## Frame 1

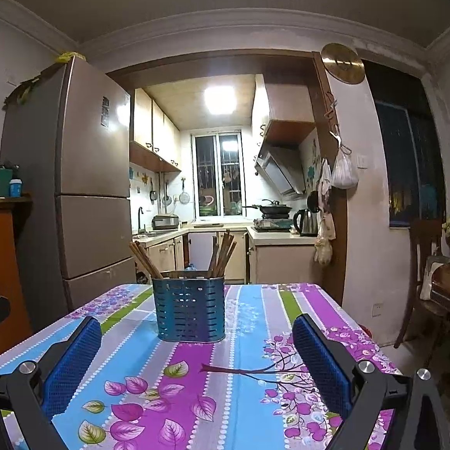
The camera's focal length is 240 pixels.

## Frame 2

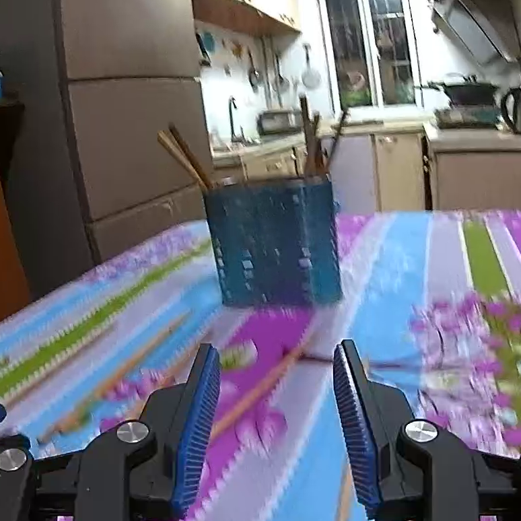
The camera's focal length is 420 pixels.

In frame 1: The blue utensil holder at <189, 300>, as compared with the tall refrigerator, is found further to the right in the image.
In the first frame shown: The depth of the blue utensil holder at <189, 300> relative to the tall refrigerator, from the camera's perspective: closer.
